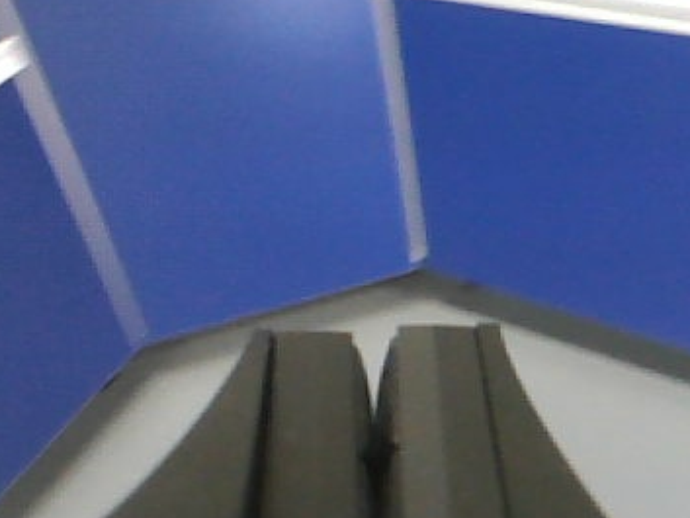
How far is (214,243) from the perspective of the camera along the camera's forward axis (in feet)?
3.79

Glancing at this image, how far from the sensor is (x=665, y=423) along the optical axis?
112.1cm

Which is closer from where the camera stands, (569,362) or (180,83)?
(180,83)

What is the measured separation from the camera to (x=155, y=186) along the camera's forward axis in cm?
108.3

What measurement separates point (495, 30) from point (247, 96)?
0.917 ft

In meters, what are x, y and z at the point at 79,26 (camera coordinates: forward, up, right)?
(0.938, 0.231, -0.263)

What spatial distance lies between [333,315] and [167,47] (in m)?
0.48

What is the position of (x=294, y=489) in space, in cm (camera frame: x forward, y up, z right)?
(9.2, -2.1, -0.5)

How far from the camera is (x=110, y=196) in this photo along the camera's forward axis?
3.532ft

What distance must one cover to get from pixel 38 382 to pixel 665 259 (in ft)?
2.31

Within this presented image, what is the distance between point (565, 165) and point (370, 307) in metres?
0.39

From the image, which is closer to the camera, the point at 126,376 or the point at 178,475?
the point at 178,475

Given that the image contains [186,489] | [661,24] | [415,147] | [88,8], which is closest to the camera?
[186,489]

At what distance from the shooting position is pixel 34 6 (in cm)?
91.5

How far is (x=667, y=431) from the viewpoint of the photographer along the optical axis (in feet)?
3.66

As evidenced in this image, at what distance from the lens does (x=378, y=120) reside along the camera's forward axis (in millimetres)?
1093

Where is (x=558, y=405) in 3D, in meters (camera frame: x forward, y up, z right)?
(1.168, -0.175, 0.257)

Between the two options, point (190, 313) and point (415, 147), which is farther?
point (190, 313)

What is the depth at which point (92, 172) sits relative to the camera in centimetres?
105.2

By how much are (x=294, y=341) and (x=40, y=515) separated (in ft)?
3.78

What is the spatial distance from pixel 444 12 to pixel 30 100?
0.43m

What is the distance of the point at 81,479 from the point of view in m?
1.20

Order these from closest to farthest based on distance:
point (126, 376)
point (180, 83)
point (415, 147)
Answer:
point (180, 83), point (415, 147), point (126, 376)
